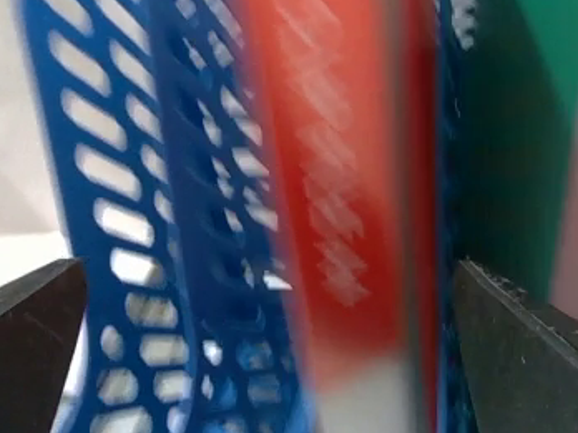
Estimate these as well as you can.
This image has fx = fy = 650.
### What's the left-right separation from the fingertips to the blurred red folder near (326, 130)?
Right by 11 mm

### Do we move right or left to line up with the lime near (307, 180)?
I can't find the lime in this picture.

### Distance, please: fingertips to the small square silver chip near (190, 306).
I can't answer that: there isn't a small square silver chip in the photo.

